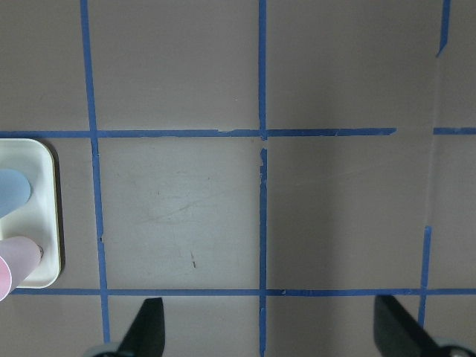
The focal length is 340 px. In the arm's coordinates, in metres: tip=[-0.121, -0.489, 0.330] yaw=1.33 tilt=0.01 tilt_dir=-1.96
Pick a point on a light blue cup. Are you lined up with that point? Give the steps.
Light blue cup: pixel (15, 189)
Where the gripper would land: (252, 193)
Gap right in the picture ≈ -0.320 m
Gap up in the picture ≈ 0.018 m
Picture right, in the arm's axes = (cos(yaw), sin(yaw)) = (cos(1.33), sin(1.33)) = (0.238, 0.971)
Picture up, in the arm's axes = (-sin(yaw), cos(yaw)) = (-0.971, 0.238)
Move = gap right · picture right + gap up · picture up = -0.320 · (0.238, 0.971) + 0.018 · (-0.971, 0.238) = (-0.094, -0.306) m
New position = tip + move = (-0.121, -0.489) + (-0.094, -0.306) = (-0.215, -0.795) m
Length of the move = √((-0.094)² + (-0.306)²) = 0.320 m
Lined up (within 0.02 m)? 0.320 ≥ 0.02, so no
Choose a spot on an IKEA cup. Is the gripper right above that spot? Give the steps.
IKEA cup: pixel (20, 254)
Where the gripper would land: (252, 193)
Gap right in the picture ≈ -0.317 m
Gap up in the picture ≈ -0.069 m
Picture right, in the arm's axes = (cos(yaw), sin(yaw)) = (cos(1.33), sin(1.33)) = (0.238, 0.971)
Picture up, in the arm's axes = (-sin(yaw), cos(yaw)) = (-0.971, 0.238)
Move = gap right · picture right + gap up · picture up = -0.317 · (0.238, 0.971) + (-0.069) · (-0.971, 0.238) = (-0.008, -0.324) m
New position = tip + move = (-0.121, -0.489) + (-0.008, -0.324) = (-0.129, -0.813) m
Length of the move = √((-0.008)² + (-0.324)²) = 0.324 m
Lined up (within 0.02 m)? 0.324 ≥ 0.02, so no
